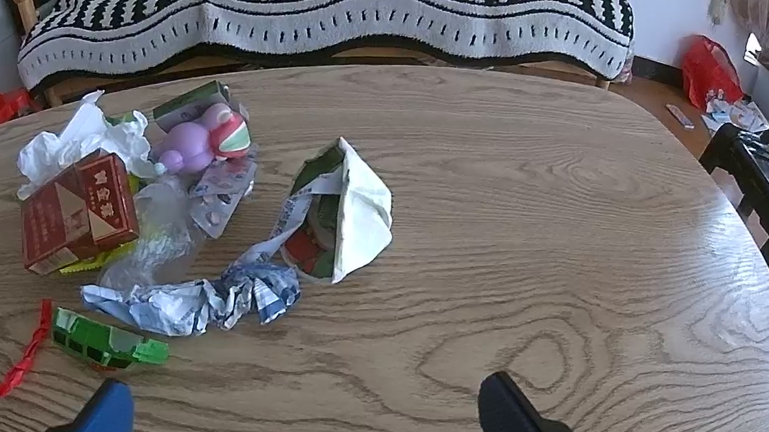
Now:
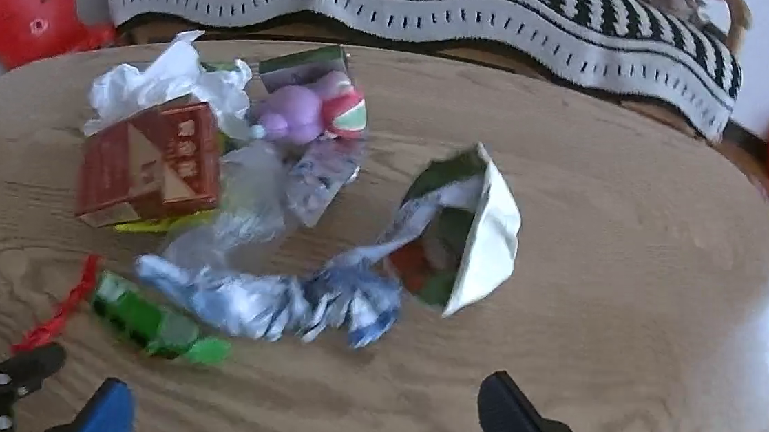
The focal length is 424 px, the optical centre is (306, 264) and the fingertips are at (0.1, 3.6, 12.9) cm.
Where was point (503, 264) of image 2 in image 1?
[380, 232]
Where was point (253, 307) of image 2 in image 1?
[178, 310]
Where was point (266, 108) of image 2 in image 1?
[165, 147]
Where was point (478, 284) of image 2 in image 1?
[358, 253]
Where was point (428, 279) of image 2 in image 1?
[319, 259]
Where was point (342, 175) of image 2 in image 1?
[236, 190]
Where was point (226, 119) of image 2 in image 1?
[134, 163]
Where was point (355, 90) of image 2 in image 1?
[235, 116]
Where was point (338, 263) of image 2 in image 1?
[242, 261]
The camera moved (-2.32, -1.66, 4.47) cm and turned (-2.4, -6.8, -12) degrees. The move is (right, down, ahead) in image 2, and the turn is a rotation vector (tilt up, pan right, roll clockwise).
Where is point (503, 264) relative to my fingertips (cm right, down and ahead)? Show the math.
Match in image 1: (380, 232)
Lens distortion: too large to triangulate
Estimated depth: about 19.6 cm
Right of the camera: about 9.9 cm
Down from the camera: about 0.0 cm
From the fingertips = (right, down, depth) - fingertips = (9.9, 0.0, 19.6) - (0.1, 3.6, 12.9) = (9.8, -3.6, 6.7) cm
If I closed now, would that point be between the fingertips? no
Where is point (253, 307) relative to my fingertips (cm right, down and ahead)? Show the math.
Match in image 1: (178, 310)
Lens distortion: small
With the camera's turn undone = (178, 310) rotated by (2.4, 6.8, 12) degrees = (226, 270)
Disparity in y = 270 - 307 = -37 px
Pixels from centre = 270 - 264 = 6 px
Depth = (focal length * move down - pixels from centre * move ahead) / disparity = (424 * (-1.66) - 6 * 4.47) / (-37) = (-703.84 - 26.82) / (-37) = -730.66 / (-37) = 19.7 cm
Right of the camera = (x - centre x) * depth / focal length = (253 - 306) * 19.7 / 424 = -2.5 cm
Down from the camera = (y - centre y) * depth / focal length = (307 - 264) * 19.7 / 424 = 2.0 cm
From the fingertips = (right, down, depth) - fingertips = (-2.5, 2.0, 19.7) - (0.1, 3.6, 12.9) = (-2.6, -1.6, 6.8) cm
If I closed now, would that point be between the fingertips? no
